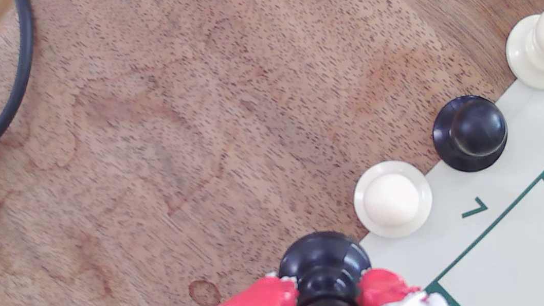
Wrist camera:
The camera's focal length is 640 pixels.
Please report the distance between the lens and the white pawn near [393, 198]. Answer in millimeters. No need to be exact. 145
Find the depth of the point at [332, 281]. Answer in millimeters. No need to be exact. 111
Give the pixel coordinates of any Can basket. No Can basket in view
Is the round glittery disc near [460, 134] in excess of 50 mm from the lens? Not in the image
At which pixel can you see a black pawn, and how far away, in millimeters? [324, 294], 107 mm
